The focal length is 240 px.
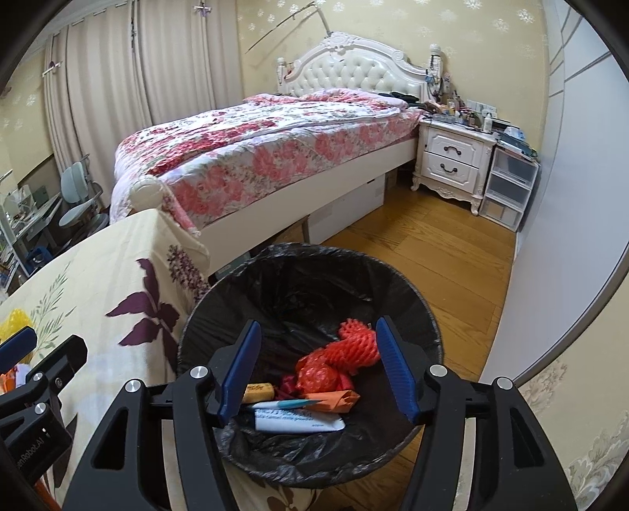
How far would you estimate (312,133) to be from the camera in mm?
793

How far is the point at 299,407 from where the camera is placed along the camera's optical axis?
0.233 meters

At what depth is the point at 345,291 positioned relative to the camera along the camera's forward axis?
32.8 centimetres

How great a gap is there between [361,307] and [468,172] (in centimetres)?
147.9

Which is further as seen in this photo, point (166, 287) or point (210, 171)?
point (210, 171)

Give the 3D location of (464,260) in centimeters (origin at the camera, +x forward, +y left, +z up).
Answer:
(108.8, -76.1, 2.0)

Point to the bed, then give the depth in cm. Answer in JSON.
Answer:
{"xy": [275, 157], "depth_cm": 73.4}

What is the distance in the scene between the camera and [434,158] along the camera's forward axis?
1388mm

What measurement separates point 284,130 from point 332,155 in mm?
250

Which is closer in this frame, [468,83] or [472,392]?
[472,392]

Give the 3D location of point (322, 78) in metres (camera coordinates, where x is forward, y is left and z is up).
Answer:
(1.904, -0.047, 1.884)

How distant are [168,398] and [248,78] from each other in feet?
11.794

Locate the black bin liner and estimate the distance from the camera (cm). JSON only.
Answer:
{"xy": [315, 283], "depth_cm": 33.3}

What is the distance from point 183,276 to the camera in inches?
12.87

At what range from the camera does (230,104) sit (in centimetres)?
248.6

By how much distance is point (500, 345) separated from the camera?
2.023ft

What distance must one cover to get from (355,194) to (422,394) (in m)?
1.255

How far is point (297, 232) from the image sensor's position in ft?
3.474

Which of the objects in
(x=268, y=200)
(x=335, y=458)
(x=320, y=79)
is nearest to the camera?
(x=335, y=458)
